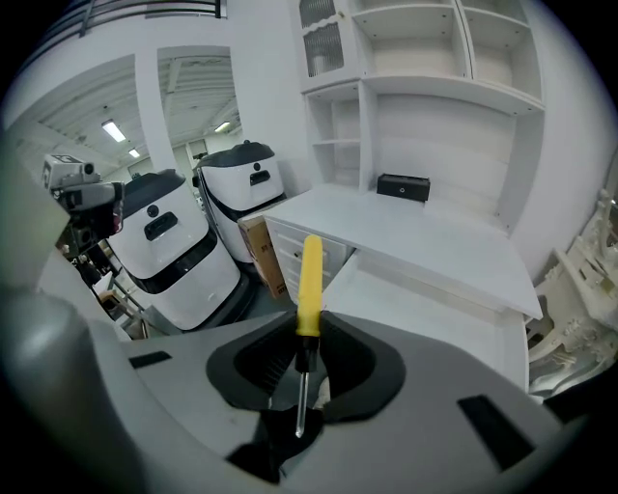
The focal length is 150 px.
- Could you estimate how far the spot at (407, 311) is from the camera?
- 32.8 cm
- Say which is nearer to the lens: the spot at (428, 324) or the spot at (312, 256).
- the spot at (312, 256)
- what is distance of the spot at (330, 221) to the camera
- 47.8 cm
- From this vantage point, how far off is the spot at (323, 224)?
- 46.7 cm
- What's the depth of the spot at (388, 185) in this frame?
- 60.7 cm
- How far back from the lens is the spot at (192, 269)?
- 65.5 cm
